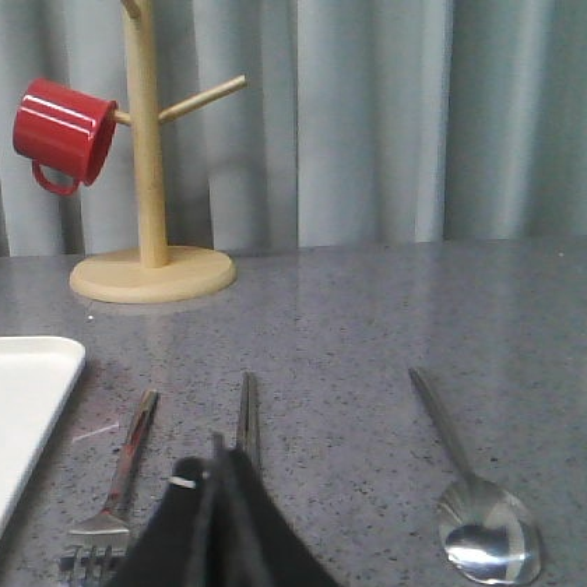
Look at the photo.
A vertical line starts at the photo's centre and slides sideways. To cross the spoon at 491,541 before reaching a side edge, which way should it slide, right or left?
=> right
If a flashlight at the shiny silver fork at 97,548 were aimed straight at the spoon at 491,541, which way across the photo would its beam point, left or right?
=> right
